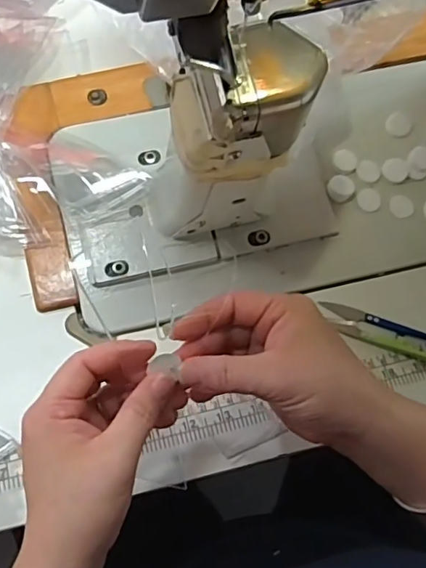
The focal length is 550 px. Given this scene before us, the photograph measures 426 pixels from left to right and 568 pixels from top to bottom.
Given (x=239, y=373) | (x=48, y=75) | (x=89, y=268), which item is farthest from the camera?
(x=48, y=75)

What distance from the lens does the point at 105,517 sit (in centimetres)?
27.9

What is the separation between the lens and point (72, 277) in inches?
16.65

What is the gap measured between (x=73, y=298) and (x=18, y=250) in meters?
0.060

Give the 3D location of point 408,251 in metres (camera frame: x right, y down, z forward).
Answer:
(0.158, -0.026, 0.458)

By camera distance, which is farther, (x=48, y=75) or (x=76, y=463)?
(x=48, y=75)

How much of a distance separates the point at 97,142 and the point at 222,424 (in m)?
0.242

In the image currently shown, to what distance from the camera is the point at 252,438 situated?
0.391 m

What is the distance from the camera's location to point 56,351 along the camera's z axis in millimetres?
409

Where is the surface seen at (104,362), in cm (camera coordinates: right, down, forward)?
(-6.1, 4.4, 30.5)

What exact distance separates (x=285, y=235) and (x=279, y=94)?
0.178 metres

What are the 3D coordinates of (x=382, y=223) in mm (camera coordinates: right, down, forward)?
(139, -50, 460)

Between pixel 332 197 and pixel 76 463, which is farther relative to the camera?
pixel 332 197

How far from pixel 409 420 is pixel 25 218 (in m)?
0.307

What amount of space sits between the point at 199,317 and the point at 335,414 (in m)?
0.092

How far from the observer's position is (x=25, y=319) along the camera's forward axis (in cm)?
41.7

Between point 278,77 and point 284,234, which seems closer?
point 278,77

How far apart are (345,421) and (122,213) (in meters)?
0.230

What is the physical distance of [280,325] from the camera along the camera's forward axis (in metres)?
0.321

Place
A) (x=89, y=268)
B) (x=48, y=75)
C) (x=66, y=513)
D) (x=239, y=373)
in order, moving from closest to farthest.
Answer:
(x=66, y=513) < (x=239, y=373) < (x=89, y=268) < (x=48, y=75)

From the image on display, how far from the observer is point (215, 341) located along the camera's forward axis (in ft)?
1.082

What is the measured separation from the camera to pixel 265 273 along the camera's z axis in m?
0.441

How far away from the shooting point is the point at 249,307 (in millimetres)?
326
